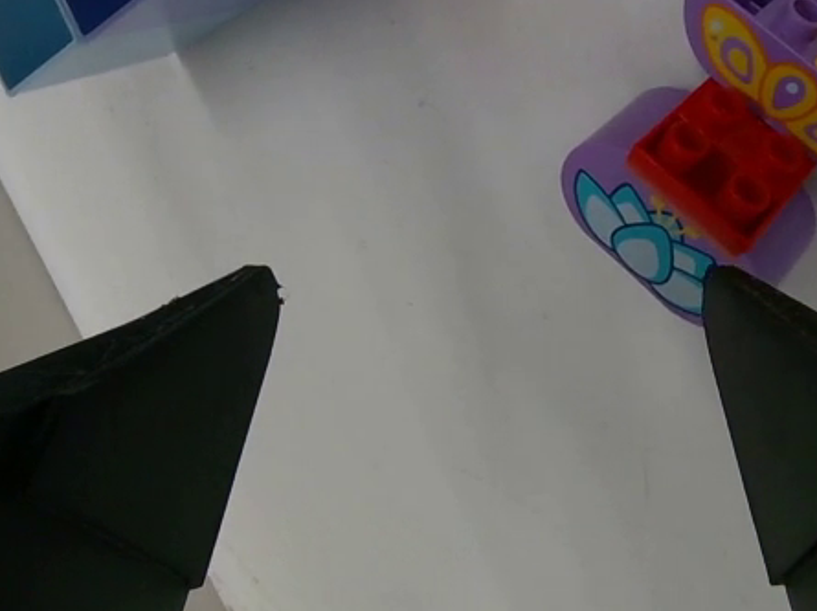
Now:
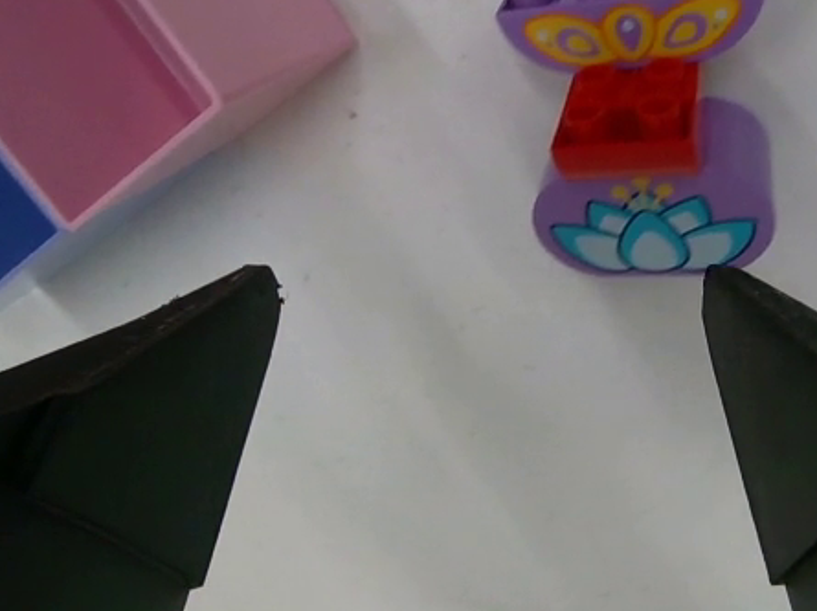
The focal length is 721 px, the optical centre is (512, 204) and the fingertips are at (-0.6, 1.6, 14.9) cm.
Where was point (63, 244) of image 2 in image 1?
out of view
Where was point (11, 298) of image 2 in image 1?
[147, 53]
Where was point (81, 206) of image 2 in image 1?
out of view
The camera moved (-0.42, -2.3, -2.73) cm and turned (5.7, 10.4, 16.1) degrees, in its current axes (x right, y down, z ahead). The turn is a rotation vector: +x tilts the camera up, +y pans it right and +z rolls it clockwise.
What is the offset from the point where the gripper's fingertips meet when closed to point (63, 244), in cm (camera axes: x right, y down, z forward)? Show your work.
Same point in image 1: out of view, so can't triangulate
Estimated depth ≈ 21.2 cm
Right of the camera ≈ -13.4 cm
Down from the camera ≈ 1.2 cm
Offset = (right, down, depth) − fingertips = (-13.4, 1.2, 21.2) − (-0.6, 1.6, 14.9) = (-12.8, -0.4, 6.3) cm
Between the fingers? no
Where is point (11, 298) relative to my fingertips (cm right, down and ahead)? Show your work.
Same point in image 1: (147, 53)
Lens distortion: small
With the camera's turn undone = (147, 53) rotated by (-5.7, -10.4, -16.1) degrees = (-52, 250)
Shift in x = -52 − 11 = -63 px
Pixels from centre = -52 − 512 = -564 px
Depth = (focal length × move right − pixels from centre × move ahead) ÷ shift = (721 × (-0.42) − (-564) × (-2.73)) ÷ (-63) = (-302.82 − 1539.72) ÷ (-63) = -1842.54 ÷ (-63) = 29.2 cm
Right of the camera ≈ -20.5 cm
Down from the camera ≈ 3.8 cm
Offset = (right, down, depth) − fingertips = (-20.5, 3.8, 29.2) − (-0.6, 1.6, 14.9) = (-19.9, 2.2, 14.3) cm
Between the fingers? no
